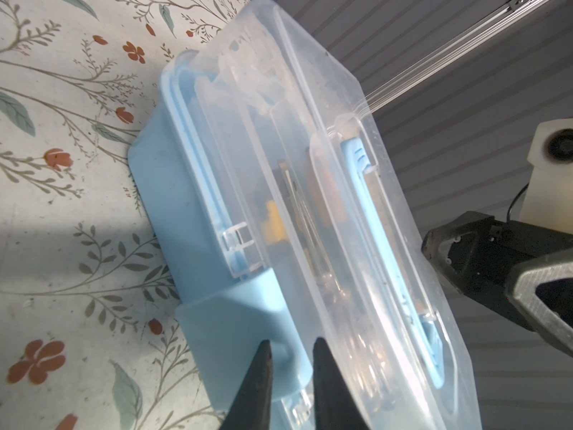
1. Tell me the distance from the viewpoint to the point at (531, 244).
~0.172 metres
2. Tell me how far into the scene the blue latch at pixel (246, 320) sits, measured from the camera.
~0.102 metres
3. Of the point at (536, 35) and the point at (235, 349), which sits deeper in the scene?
the point at (536, 35)
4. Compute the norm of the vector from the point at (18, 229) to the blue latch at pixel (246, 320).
~0.114 metres
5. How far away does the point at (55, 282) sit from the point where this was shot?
~0.119 metres
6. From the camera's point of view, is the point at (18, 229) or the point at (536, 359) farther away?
the point at (536, 359)
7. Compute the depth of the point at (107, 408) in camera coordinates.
~0.118 metres
